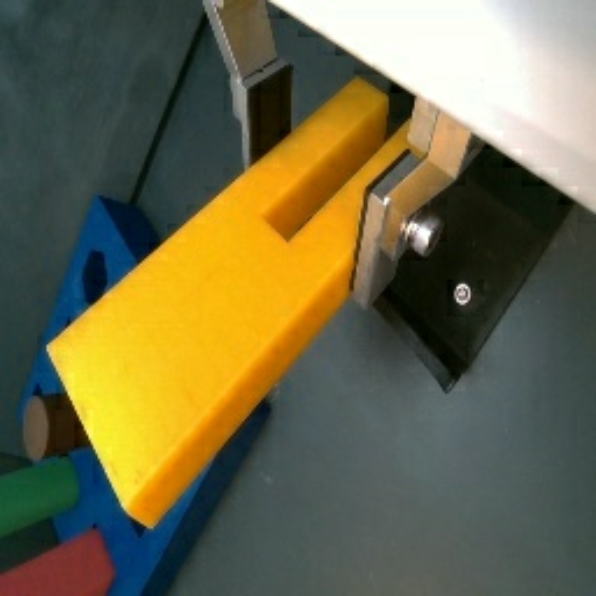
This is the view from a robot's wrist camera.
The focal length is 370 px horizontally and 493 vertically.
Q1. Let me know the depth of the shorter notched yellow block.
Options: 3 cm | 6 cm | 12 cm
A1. 12 cm

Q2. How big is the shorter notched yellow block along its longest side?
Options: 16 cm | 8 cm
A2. 16 cm

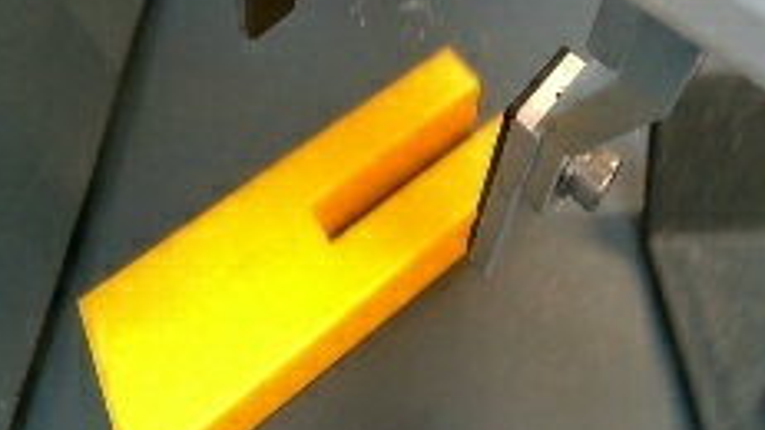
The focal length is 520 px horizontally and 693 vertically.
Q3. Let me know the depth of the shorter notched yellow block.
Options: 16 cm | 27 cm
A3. 16 cm

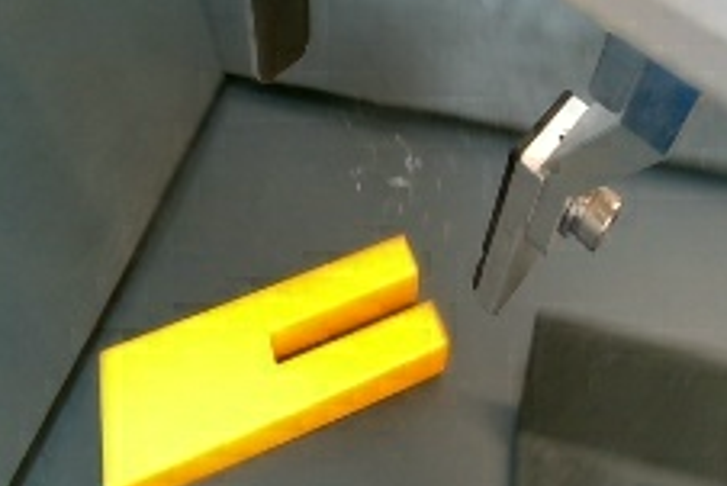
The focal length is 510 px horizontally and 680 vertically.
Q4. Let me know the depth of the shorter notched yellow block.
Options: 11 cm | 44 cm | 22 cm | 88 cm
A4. 22 cm

